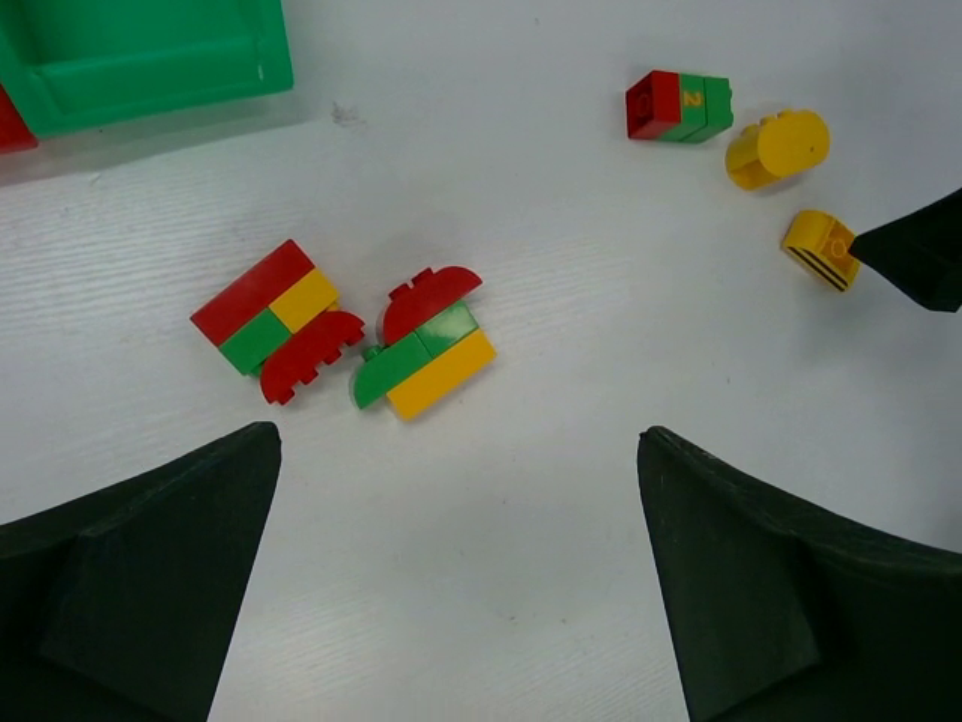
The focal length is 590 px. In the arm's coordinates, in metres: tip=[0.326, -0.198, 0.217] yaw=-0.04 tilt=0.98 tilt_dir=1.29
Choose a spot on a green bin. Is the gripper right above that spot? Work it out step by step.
Green bin: at (142, 56)
Going straight down, the gripper lands at: (353, 419)
Error right in the picture ≈ -0.103 m
Error up in the picture ≈ 0.162 m
Picture right, in the arm's axes = (cos(yaw), sin(yaw)) = (cos(-0.04), sin(-0.04)) = (0.999, -0.040)
Picture up, in the arm's axes = (-sin(yaw), cos(yaw)) = (0.040, 0.999)
Move = error right × picture right + error up × picture up = -0.103 × (0.999, -0.040) + 0.162 × (0.040, 0.999) = (-0.096, 0.166) m
Goal = tip + move = (0.326, -0.198) + (-0.096, 0.166) = (0.230, -0.032) m
Distance to move = √((-0.096)² + 0.166²) = 0.192 m
Lined up (within 0.02 m)? 0.192 ≥ 0.02, so no
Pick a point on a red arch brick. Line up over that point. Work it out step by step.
Red arch brick: at (311, 355)
Going straight down, the gripper lands at: (353, 419)
Error right in the picture ≈ -0.025 m
Error up in the picture ≈ 0.033 m
Picture right, in the arm's axes = (cos(yaw), sin(yaw)) = (cos(-0.04), sin(-0.04)) = (0.999, -0.040)
Picture up, in the arm's axes = (-sin(yaw), cos(yaw)) = (0.040, 0.999)
Move = error right × picture right + error up × picture up = -0.025 × (0.999, -0.040) + 0.033 × (0.040, 0.999) = (-0.024, 0.034) m
Goal = tip + move = (0.326, -0.198) + (-0.024, 0.034) = (0.302, -0.164) m
Distance to move = √((-0.024)² + 0.034²) = 0.042 m
Lined up before the move (within 0.02 m)? 0.042 ≥ 0.02, so no
